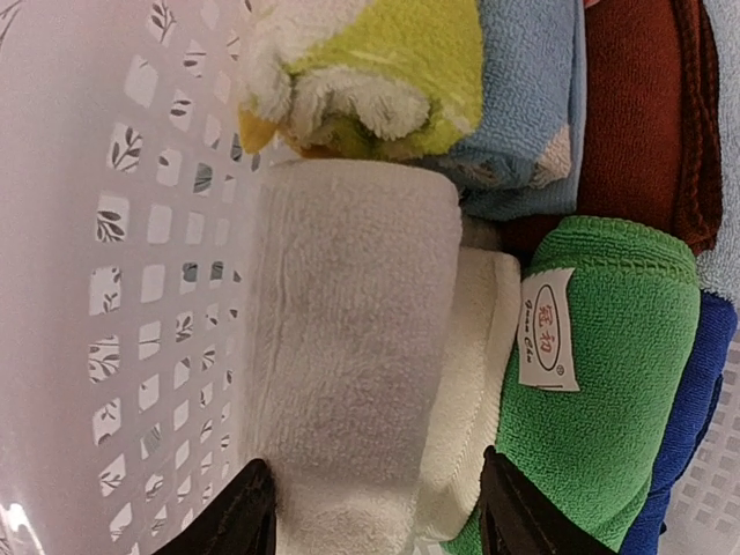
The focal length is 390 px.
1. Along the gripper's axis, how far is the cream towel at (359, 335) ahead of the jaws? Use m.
0.006
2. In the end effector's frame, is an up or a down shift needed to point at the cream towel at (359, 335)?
up
